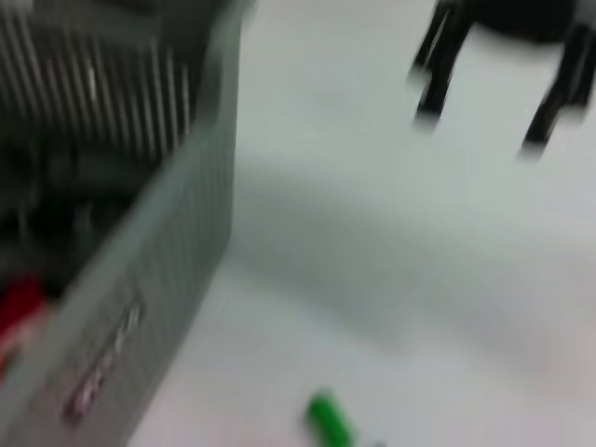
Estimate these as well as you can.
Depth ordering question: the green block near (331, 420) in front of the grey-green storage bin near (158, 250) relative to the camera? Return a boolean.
False
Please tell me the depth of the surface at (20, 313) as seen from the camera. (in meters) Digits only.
0.322
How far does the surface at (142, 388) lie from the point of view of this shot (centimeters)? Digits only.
28.6
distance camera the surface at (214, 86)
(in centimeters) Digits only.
23.4
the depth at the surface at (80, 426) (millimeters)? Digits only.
225
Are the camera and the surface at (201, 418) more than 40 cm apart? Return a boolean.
False
